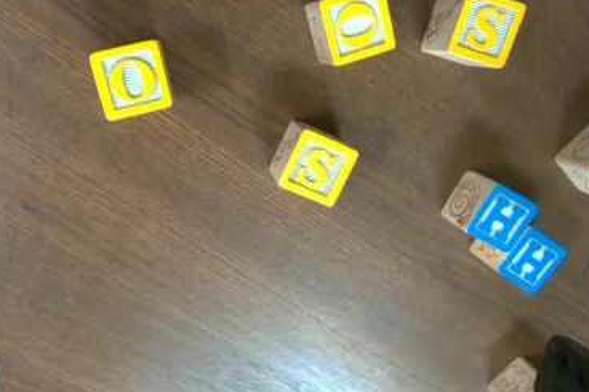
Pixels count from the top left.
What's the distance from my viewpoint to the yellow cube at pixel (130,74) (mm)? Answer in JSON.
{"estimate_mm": 229}
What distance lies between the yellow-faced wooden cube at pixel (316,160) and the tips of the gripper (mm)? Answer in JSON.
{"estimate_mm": 166}
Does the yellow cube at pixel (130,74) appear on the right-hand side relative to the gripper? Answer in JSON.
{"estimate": false}
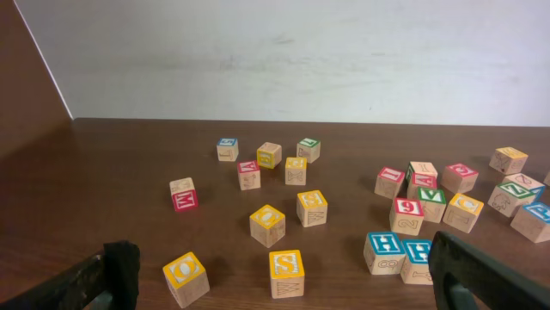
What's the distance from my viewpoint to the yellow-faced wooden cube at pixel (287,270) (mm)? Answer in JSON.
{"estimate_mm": 257}
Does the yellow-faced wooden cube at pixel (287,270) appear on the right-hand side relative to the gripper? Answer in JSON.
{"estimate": true}
